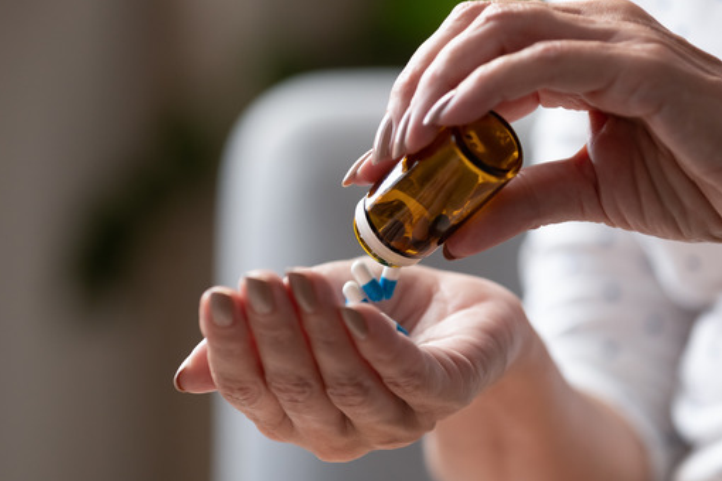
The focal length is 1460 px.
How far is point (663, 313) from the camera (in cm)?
71.6
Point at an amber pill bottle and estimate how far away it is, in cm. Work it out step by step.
Position in the image: (436, 190)
Opposite edges: (363, 248), (511, 129)
Apparent size = sqrt((511 - 363)**2 + (248 - 129)**2) = 190 px
Physical size ~ 6.3 cm
Distance = focal length * physical size / apparent size = 1460 * 6.3 / 190 = 48.4 cm
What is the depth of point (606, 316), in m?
0.703
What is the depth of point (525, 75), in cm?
43.3
